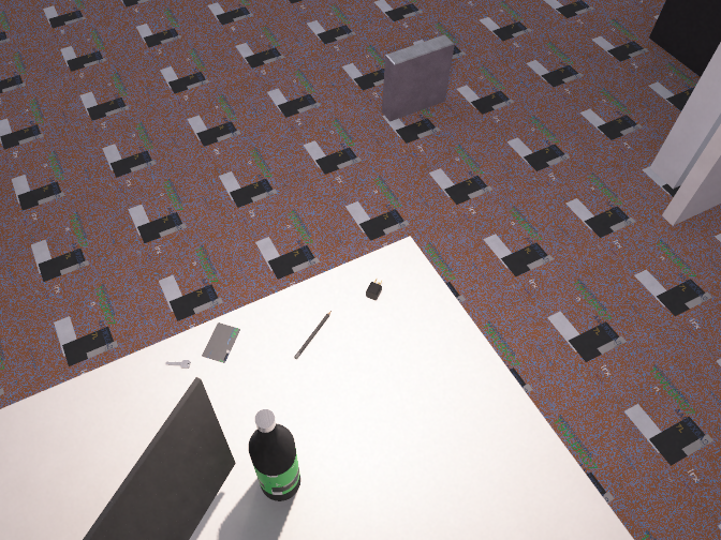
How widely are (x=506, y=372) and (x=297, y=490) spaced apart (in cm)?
48.2

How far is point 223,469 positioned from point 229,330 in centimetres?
35.8

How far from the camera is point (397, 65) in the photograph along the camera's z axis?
2.515 metres

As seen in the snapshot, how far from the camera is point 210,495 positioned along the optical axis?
1067 mm

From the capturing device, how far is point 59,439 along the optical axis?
3.986 feet

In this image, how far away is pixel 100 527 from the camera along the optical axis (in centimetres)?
73.6

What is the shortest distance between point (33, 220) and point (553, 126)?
212.8cm

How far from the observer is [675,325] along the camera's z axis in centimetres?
220.9

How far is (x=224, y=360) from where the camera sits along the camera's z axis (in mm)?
1322

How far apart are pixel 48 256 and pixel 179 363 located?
127.8 centimetres

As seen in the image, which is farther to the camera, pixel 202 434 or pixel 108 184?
pixel 108 184

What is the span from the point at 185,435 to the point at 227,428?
384mm

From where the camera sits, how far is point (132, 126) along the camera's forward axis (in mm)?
2699

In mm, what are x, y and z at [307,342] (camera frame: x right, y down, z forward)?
(-113, 152, 1344)

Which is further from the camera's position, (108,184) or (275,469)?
(108,184)

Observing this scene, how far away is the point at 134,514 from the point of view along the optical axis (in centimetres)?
81.2

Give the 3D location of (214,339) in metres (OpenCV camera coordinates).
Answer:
(-0.312, 0.147, 1.350)

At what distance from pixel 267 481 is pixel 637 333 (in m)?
1.552

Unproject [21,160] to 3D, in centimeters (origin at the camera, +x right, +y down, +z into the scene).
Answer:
(-139.9, -45.4, 257.5)

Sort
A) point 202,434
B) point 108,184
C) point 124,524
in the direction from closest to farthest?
1. point 124,524
2. point 202,434
3. point 108,184

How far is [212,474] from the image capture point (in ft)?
3.396

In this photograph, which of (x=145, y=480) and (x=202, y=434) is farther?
(x=202, y=434)

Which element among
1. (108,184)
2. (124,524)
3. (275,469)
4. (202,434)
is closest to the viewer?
(124,524)
